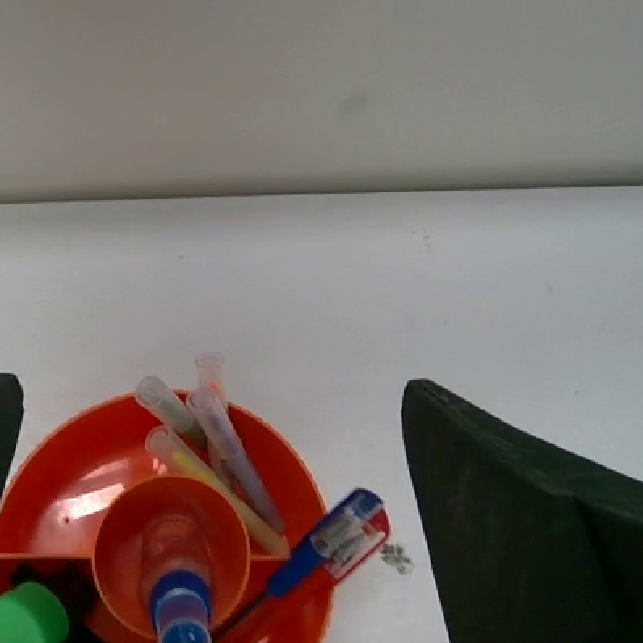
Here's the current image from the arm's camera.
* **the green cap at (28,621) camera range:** 0.216 metres
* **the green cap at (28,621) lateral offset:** Left by 0.064 metres
